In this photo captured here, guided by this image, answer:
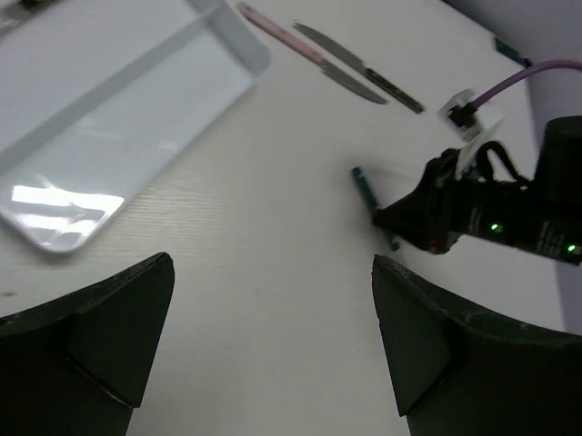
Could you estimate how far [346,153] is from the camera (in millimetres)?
446

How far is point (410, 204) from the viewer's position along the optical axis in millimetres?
390

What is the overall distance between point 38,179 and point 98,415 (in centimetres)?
24.1

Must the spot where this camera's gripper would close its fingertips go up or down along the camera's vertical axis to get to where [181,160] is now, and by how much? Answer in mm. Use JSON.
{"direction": "up", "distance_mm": 74}

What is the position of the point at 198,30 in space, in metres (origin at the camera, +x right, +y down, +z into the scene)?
(-0.085, -0.191, 0.353)

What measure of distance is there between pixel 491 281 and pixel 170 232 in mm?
513

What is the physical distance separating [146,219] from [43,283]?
0.09m

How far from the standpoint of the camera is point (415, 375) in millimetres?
98

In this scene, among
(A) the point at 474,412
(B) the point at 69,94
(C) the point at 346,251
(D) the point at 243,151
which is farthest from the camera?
(C) the point at 346,251

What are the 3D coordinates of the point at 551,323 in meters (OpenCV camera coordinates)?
(0.498, 0.191, 0.657)

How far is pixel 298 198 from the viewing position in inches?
15.66

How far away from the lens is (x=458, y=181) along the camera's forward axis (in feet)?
1.12

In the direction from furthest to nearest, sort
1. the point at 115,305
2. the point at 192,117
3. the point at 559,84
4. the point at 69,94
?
the point at 559,84
the point at 192,117
the point at 69,94
the point at 115,305

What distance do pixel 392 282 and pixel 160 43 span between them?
0.985 ft

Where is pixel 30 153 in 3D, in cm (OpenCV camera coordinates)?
(-19.3, -5.2, 26.9)

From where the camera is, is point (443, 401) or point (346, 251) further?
point (346, 251)

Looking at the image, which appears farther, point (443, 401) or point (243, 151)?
point (243, 151)

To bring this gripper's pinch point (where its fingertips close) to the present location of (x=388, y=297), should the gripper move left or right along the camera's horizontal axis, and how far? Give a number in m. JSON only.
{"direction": "right", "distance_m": 0.042}

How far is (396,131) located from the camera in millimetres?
505

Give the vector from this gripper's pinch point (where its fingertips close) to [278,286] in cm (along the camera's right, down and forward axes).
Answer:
(0.0, 5.0, 21.8)

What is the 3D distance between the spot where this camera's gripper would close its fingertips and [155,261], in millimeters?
46

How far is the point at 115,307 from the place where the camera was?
10.0cm

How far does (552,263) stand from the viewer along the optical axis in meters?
0.69

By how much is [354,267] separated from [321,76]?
0.24 meters

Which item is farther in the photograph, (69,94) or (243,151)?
(243,151)

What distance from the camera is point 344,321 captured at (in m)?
0.40

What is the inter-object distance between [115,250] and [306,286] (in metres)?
0.19
